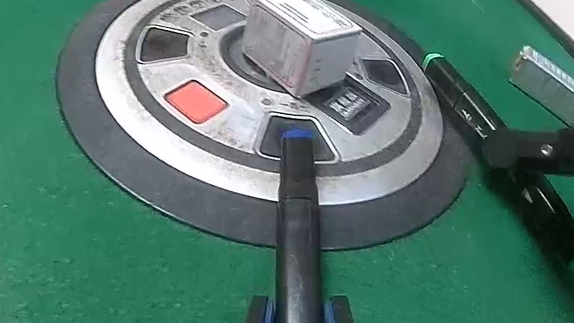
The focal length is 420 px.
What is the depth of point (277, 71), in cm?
19.9
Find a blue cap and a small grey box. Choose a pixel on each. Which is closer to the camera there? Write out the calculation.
Blue cap: pixel (298, 167), depth ≈ 15.9 cm
Small grey box: pixel (301, 50), depth ≈ 18.2 cm
Depths: 15.9 < 18.2
Answer: blue cap
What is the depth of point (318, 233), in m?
0.143
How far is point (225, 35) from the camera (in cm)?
21.8
